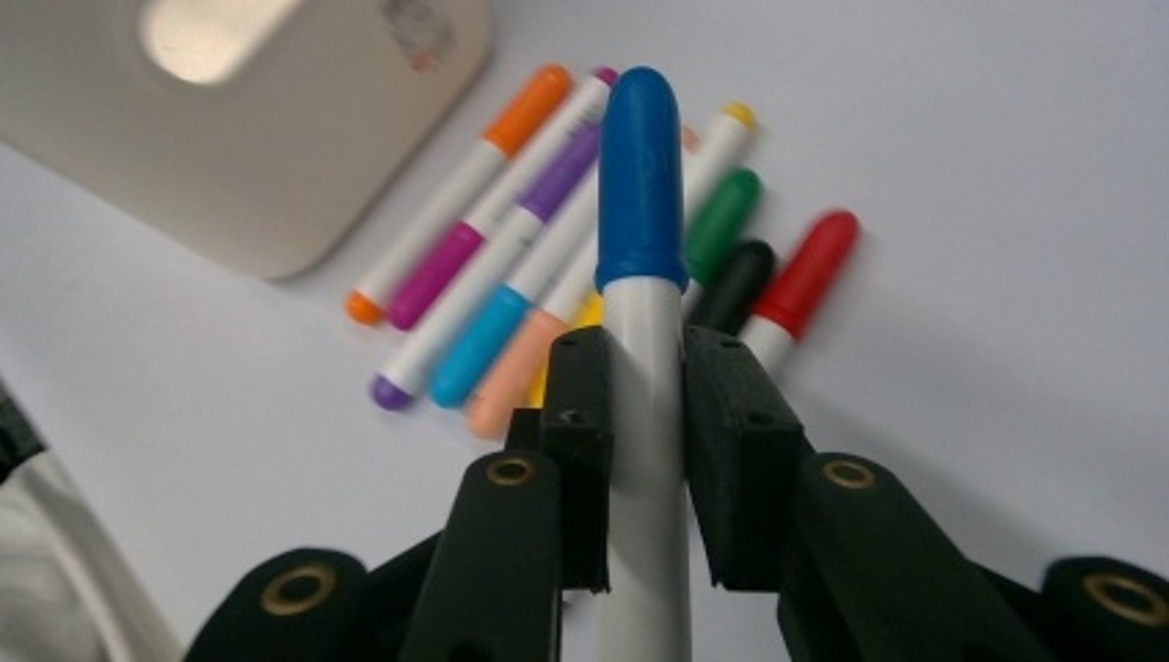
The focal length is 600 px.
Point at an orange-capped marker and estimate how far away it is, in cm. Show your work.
Position in the image: (541, 95)
Edges: (354, 319), (564, 66)
Size in pixels = √((564 − 354)² + (319 − 66)²) = 329 px
Actual size ≈ 13.6 cm
Depth = focal length × actual size ÷ size in pixels = 600 × 13.6 ÷ 329 = 24.8 cm
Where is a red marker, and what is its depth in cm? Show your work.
Position in the image: (784, 307)
Edges: (782, 271), (819, 299)
Size in pixels = √((819 − 782)² + (299 − 271)²) = 46 px
Actual size ≈ 1.5 cm
Depth = focal length × actual size ÷ size in pixels = 600 × 1.5 ÷ 46 = 19.6 cm
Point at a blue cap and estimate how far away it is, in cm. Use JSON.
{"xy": [629, 219], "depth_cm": 10.6}
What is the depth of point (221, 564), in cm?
22.1
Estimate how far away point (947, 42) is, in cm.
22.7
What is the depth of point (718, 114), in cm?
24.1
